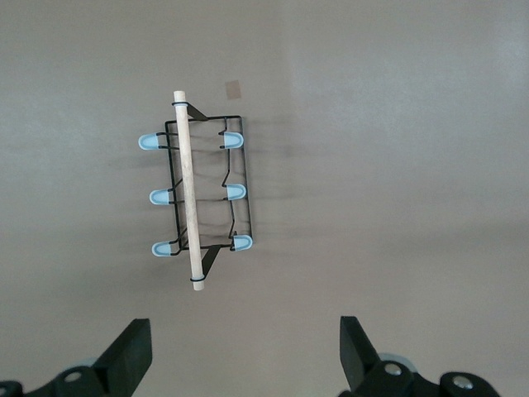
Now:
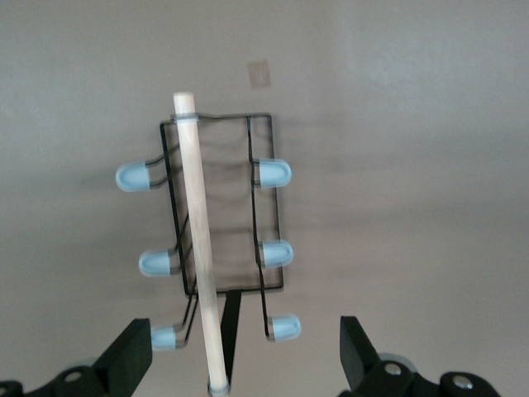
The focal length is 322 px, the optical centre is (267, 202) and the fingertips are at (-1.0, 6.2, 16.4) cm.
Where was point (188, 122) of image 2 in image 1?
[181, 106]
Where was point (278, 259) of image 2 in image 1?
[236, 195]
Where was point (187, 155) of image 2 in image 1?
[180, 124]
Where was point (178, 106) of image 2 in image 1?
[175, 97]
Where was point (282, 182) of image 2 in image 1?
[238, 145]
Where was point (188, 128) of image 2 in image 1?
[181, 109]
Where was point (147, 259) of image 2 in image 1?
[154, 194]
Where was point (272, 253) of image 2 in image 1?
[232, 191]
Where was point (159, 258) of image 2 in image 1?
[162, 193]
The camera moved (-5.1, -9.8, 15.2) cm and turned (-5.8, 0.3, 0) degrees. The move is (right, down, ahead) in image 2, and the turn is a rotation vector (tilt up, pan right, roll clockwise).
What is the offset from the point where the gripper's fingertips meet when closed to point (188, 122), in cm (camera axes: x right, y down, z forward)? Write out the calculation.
Same point in image 1: (181, 106)
Lens distortion: small
Without the rotation = (181, 106) rotated by (5.8, -0.3, 0) degrees = (176, 69)
Shift in y = 69 - 122 = -53 px
Pixels from centre = 69 - 202 = -133 px
Depth = (focal length * move down - pixels from centre * move ahead) / shift = (322 * (-9.8) - (-133) * 15.2) / (-53) = (-3155.6 - (-2021.6)) / (-53) = -1134 / (-53) = 21.4 cm
Right of the camera = (x - centre x) * depth / focal length = (188 - 267) * 21.4 / 322 = -5.3 cm
Down from the camera = (y - centre y) * depth / focal length = (122 - 202) * 21.4 / 322 = -5.3 cm
From the fingertips = (right, down, depth) - fingertips = (-5.3, -5.3, 21.4) - (-1.0, 6.2, 16.4) = (-4.3, -11.5, 5.0) cm
If I closed now, would that point be between the fingertips? no
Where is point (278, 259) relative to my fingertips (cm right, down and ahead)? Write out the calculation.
Same point in image 1: (236, 195)
Lens distortion: small
Without the rotation = (236, 195) rotated by (5.8, -0.3, 0) degrees = (234, 162)
Shift in y = 162 - 259 = -97 px
Pixels from centre = 162 - 202 = -40 px
Depth = (focal length * move down - pixels from centre * move ahead) / shift = (322 * (-9.8) - (-40) * 15.2) / (-97) = (-3155.6 - (-608)) / (-97) = -2547.6 / (-97) = 26.3 cm
Right of the camera = (x - centre x) * depth / focal length = (278 - 267) * 26.3 / 322 = 0.9 cm
Down from the camera = (y - centre y) * depth / focal length = (259 - 202) * 26.3 / 322 = 4.7 cm
From the fingertips = (right, down, depth) - fingertips = (0.9, 4.7, 26.3) - (-1.0, 6.2, 16.4) = (1.9, -1.5, 9.9) cm
If I closed now, would that point be between the fingertips? no
